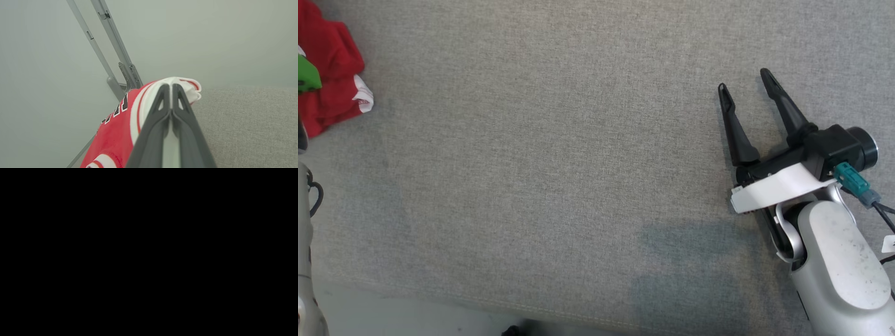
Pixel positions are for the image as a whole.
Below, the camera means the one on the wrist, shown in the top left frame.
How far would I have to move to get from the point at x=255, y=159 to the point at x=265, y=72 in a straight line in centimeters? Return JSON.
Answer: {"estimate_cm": 43.6}
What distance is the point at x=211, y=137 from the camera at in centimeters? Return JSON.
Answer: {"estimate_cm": 23.3}
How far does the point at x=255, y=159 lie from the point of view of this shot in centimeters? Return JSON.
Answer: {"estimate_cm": 18.6}
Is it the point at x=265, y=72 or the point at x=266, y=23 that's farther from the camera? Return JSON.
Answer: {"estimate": "point at x=265, y=72"}
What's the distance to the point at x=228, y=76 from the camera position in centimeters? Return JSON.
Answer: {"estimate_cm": 59.3}
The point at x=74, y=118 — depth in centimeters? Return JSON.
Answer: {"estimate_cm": 65.1}
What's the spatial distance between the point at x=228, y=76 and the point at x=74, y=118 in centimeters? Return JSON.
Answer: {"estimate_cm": 61.5}
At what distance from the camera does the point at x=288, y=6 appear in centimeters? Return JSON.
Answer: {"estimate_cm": 36.9}
